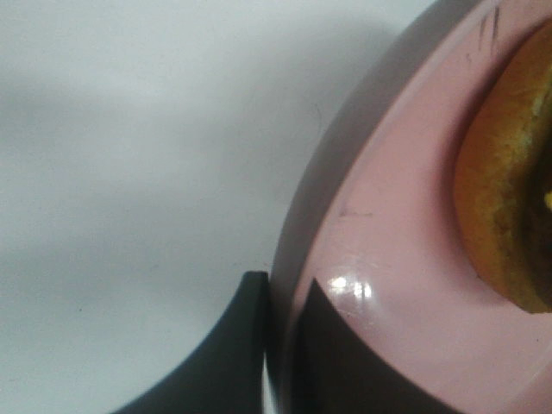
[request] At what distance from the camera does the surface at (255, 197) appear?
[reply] 0.255 meters.
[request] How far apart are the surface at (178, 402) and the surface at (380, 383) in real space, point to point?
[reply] 0.030 meters.
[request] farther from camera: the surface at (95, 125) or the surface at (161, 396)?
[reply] The surface at (95, 125).
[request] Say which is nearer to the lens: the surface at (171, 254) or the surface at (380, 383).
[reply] The surface at (380, 383).
